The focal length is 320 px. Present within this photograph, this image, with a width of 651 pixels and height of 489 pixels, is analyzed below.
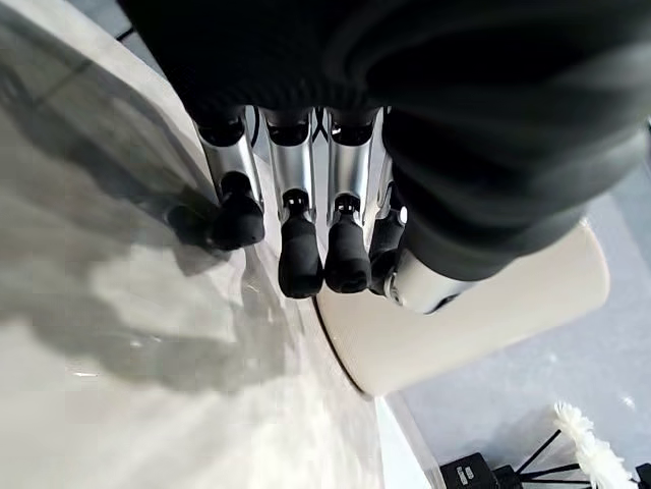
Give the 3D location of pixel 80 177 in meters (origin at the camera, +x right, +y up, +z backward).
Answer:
(-0.058, 0.020, -0.075)

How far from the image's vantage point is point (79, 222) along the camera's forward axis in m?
0.07

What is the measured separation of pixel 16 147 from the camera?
64 millimetres

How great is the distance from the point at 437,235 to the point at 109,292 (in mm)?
74

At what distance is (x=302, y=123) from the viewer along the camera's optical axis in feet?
0.40

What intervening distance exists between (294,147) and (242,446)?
0.337 feet

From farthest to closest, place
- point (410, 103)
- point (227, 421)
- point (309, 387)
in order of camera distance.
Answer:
point (309, 387), point (227, 421), point (410, 103)

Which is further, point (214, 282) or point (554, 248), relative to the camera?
point (554, 248)

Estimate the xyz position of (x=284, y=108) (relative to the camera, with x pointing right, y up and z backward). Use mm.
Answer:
(-10, 34, -70)

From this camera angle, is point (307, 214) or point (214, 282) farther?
point (307, 214)

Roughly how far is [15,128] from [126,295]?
4.0cm

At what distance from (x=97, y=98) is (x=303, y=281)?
86 millimetres

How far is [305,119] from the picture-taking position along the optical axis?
0.398ft

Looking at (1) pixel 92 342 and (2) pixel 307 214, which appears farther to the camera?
(2) pixel 307 214

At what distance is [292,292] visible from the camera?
12.1cm

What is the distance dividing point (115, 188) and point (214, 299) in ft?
0.14

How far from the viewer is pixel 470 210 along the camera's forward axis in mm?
63

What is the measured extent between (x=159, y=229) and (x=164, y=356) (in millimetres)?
40

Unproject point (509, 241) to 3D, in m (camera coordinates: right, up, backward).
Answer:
(0.038, 0.005, -0.068)

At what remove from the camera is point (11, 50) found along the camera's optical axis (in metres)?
0.07

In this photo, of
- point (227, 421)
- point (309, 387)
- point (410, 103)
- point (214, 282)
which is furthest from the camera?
point (309, 387)

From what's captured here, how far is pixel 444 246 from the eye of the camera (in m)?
0.08

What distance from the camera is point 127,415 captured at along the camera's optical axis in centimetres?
6.0
